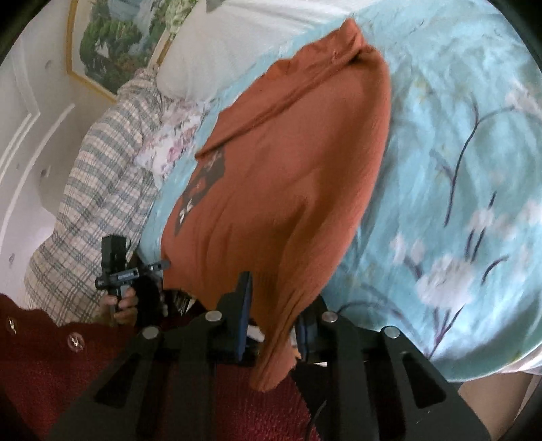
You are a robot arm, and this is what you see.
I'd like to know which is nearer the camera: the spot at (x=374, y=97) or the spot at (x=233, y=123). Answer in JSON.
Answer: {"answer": "spot at (x=374, y=97)"}
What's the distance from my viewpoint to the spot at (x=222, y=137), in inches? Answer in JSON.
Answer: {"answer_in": 16.8}
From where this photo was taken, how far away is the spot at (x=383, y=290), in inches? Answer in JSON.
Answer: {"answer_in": 3.6}
